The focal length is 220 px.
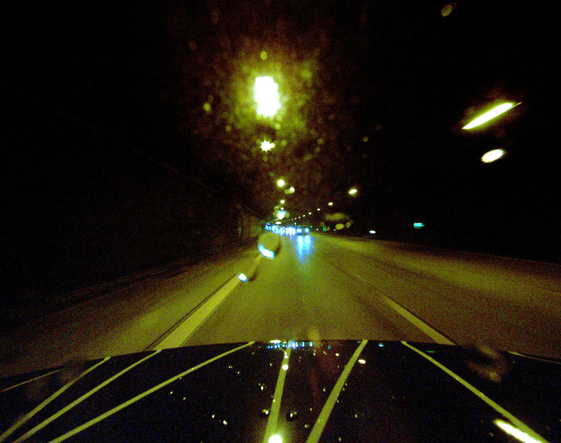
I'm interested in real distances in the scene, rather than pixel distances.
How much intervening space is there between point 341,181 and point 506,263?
1302 cm

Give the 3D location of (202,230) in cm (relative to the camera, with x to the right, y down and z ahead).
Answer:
(-473, 54, 1359)

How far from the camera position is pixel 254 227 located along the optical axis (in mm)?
35714

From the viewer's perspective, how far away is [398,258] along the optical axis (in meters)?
10.3

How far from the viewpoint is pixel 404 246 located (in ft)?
52.3

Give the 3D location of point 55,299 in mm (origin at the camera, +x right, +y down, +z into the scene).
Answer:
(-5120, 1770, 5193)

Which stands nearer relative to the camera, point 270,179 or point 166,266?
point 166,266

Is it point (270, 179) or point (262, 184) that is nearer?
point (270, 179)

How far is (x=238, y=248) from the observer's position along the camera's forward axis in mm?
18546

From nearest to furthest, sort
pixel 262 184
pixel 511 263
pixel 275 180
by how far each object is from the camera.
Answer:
pixel 511 263 → pixel 275 180 → pixel 262 184

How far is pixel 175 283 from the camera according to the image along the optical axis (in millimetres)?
7267

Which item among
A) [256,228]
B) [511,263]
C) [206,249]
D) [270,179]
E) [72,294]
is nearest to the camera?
[72,294]

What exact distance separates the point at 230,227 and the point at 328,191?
11.7 metres

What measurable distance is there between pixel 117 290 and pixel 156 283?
47.7 inches

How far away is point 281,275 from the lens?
25.3ft

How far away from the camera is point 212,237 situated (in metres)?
15.4

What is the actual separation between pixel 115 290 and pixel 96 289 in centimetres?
45

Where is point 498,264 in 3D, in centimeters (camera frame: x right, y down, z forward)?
(844, 165, 801)

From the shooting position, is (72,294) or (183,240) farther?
(183,240)

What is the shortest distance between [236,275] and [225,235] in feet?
36.8

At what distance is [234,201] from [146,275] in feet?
41.5

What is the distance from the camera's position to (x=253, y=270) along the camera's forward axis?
888 cm

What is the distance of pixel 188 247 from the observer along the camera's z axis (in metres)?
11.7
